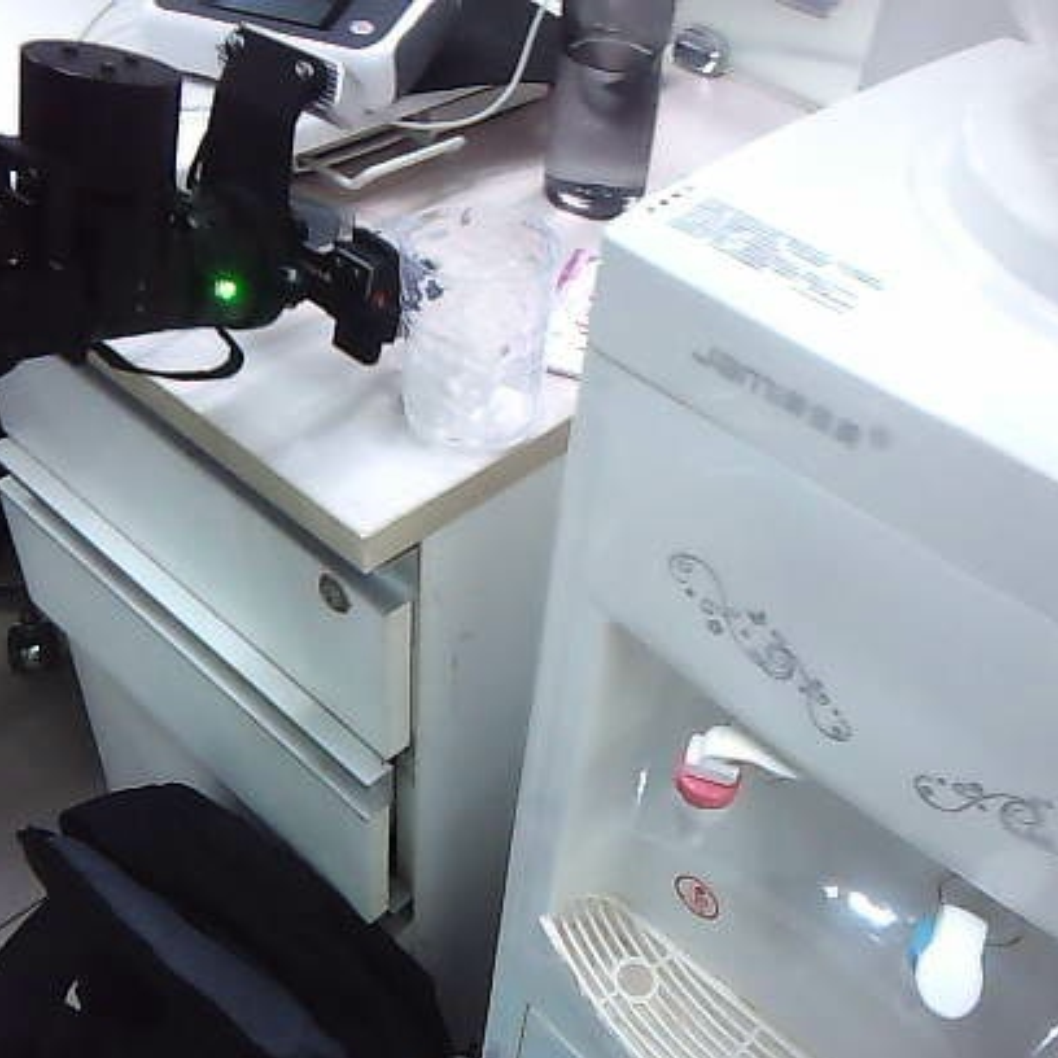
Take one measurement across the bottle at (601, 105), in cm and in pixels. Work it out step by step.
Physical span ≈ 7.1 cm
Edge pixels: (549, 98), (657, 113)
Span in the image = sqrt((657 - 549)^2 + (113 - 98)^2) = 109 px
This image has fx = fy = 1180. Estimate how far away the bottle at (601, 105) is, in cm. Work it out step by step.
Depth = focal length * physical span / span in the image = 1180 * 7.1 / 109 = 76.9 cm
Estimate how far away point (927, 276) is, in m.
0.36
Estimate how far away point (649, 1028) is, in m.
0.59
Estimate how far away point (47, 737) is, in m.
1.37
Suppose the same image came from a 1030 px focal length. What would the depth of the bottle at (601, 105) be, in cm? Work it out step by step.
Depth = focal length * physical span / span in the image = 1030 * 7.1 / 109 = 67.1 cm
